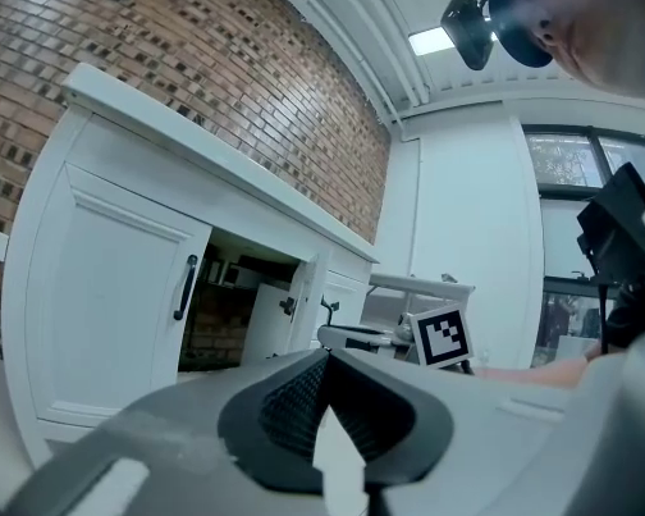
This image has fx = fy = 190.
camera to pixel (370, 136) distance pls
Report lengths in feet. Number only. 5.2
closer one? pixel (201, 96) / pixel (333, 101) pixel (201, 96)
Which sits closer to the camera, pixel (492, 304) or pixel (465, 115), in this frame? pixel (492, 304)
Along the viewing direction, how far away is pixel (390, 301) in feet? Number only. 4.8
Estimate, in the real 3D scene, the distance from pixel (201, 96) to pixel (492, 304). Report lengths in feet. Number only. 6.8
